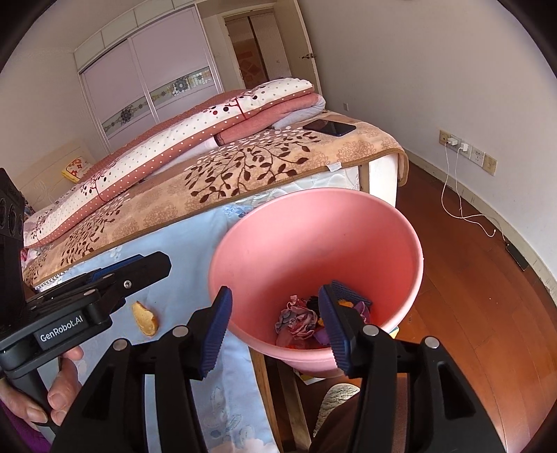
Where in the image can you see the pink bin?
(315,250)
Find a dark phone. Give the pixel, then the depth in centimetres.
(329,127), 51.8 centimeters
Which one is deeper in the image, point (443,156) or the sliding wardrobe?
the sliding wardrobe
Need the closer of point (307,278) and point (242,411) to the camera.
point (242,411)
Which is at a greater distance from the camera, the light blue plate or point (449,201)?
I don't see the light blue plate anywhere in the frame.
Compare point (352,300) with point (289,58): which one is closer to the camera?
point (352,300)
